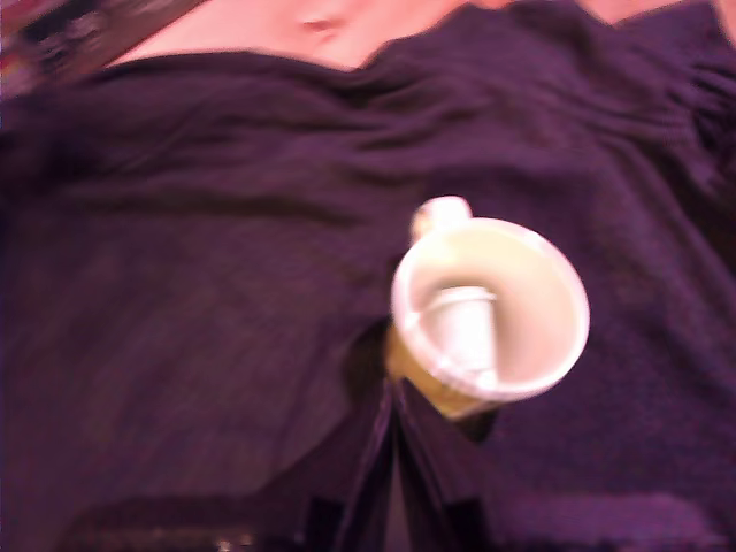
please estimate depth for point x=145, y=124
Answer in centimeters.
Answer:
The camera is 30.5 cm from point x=145, y=124.
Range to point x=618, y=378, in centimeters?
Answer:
About 29.3 cm.
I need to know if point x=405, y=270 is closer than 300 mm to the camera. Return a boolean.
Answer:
True
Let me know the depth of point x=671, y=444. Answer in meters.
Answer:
I'd estimate 0.280 m.
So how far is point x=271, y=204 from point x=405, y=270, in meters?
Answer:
About 0.120 m apart.
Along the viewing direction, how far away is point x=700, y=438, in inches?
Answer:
Roughly 11.1 in from the viewpoint.
